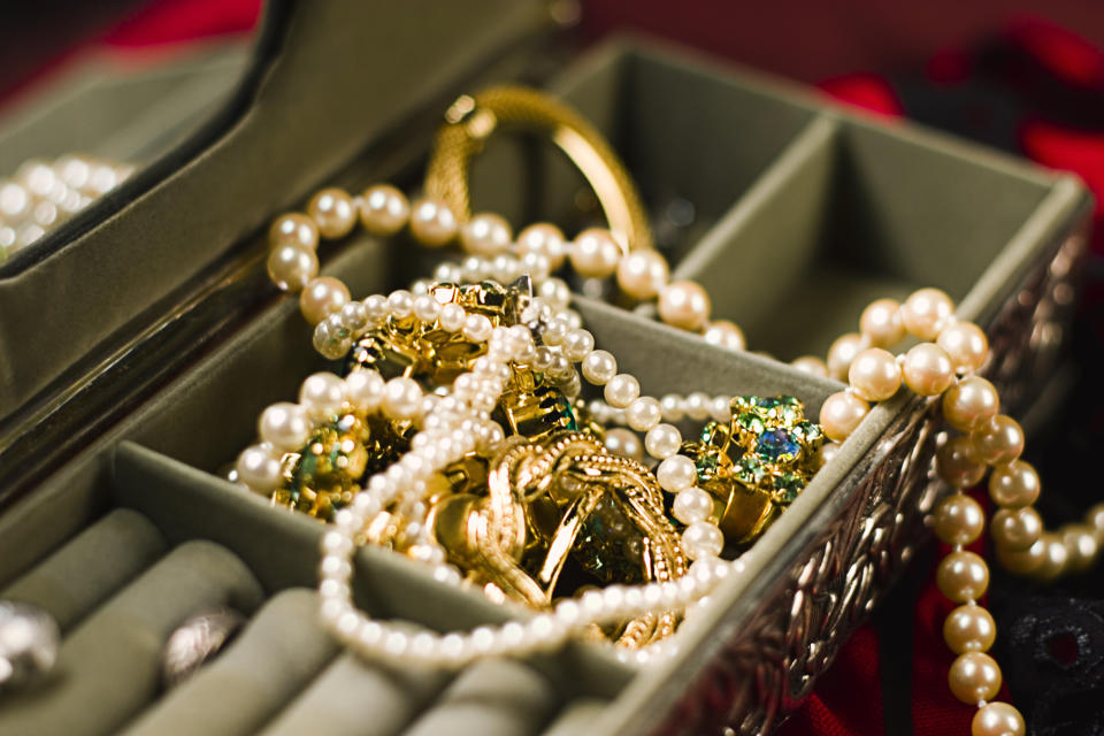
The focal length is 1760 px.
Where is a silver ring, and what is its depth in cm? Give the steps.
Pixel: (197, 643)
Endpoints: (161, 676), (234, 610)
Size in pixels = √((234 - 161)² + (676 - 610)²) = 98 px
Physical size ≈ 1.8 cm
Distance from the camera = focal length × physical size / size in pixels = 1760 × 1.8 / 98 = 32.3 cm
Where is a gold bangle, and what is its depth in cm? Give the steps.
Pixel: (559, 131)
Endpoints: (444, 124), (639, 198)
Size in pixels = √((639 - 444)² + (198 - 124)²) = 209 px
Physical size ≈ 5.2 cm
Distance from the camera = focal length × physical size / size in pixels = 1760 × 5.2 / 209 = 43.8 cm
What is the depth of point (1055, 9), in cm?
55.1
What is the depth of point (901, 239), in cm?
46.0
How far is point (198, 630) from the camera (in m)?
0.32
